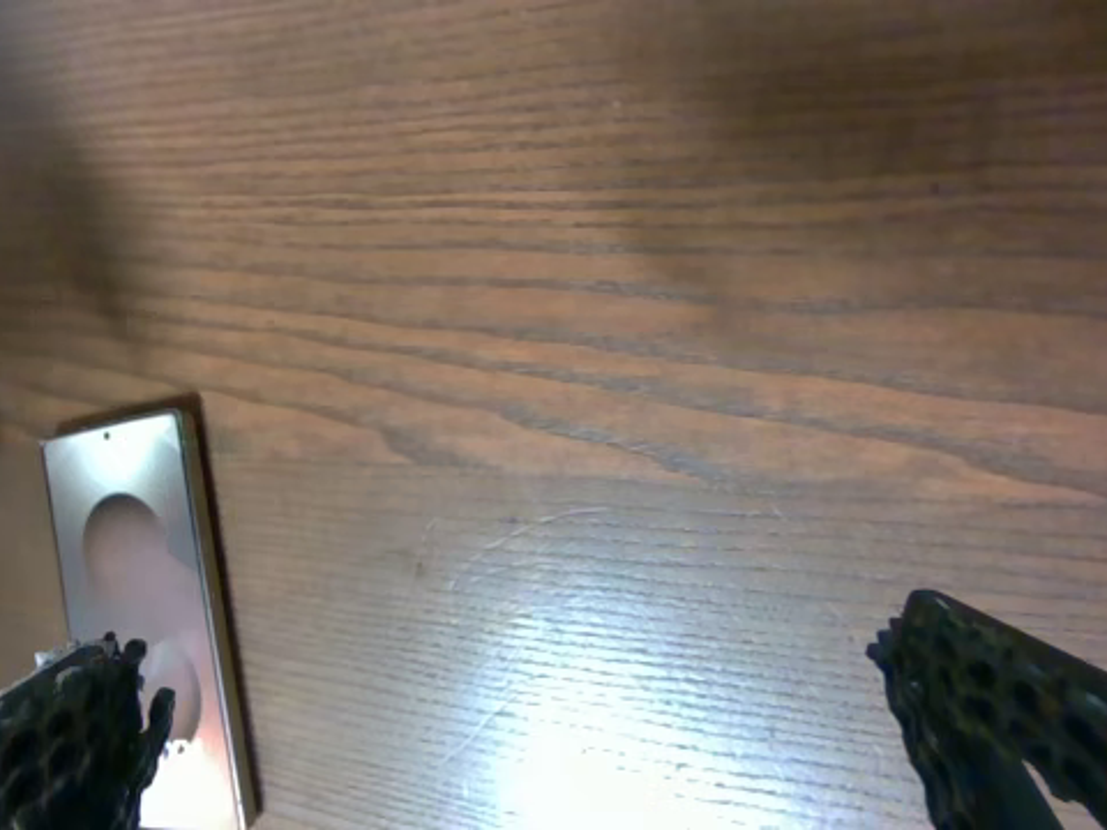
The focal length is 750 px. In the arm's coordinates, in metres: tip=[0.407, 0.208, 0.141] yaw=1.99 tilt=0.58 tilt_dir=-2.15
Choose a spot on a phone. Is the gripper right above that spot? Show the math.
Phone: pixel (123, 469)
Going straight down, the gripper lands at: (649, 546)
Offset right in the image: about -0.203 m
Offset up in the image: about 0.021 m
Image right, in the arm's axes = (cos(yaw), sin(yaw)) = (cos(1.99), sin(1.99)) = (-0.407, 0.913)
Image up, in the arm's axes = (-sin(yaw), cos(yaw)) = (-0.913, -0.407)
Move = offset right * image right + offset up * image up = -0.203 * (-0.407, 0.913) + 0.021 * (-0.913, -0.407) = (0.063, -0.194) m
New position = tip + move = (0.407, 0.208) + (0.063, -0.194) = (0.470, 0.014) m
Length of the move = sqrt(0.063^2 + (-0.194)^2) = 0.204 m
Lined up (within 0.02 m)? 0.204 >= 0.02, so no
